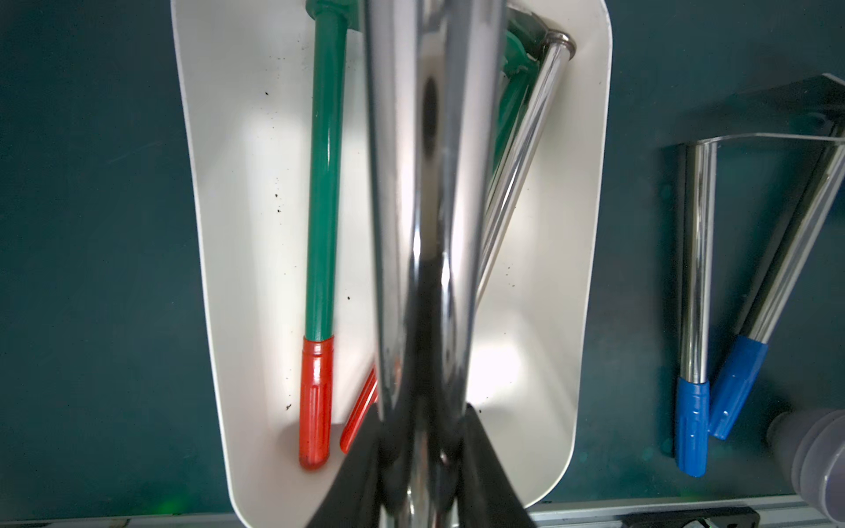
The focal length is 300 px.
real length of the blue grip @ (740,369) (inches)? 4.2 in
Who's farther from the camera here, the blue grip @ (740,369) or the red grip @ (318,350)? the blue grip
